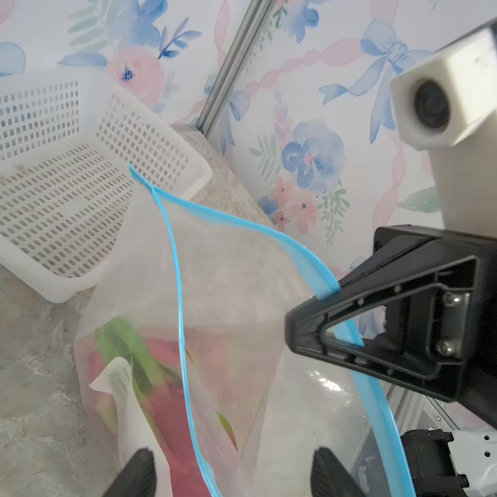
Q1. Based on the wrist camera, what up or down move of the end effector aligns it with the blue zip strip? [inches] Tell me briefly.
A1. 0.9 inches up.

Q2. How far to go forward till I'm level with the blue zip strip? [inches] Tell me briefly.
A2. 2.6 inches.

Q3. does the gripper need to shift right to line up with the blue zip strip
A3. yes

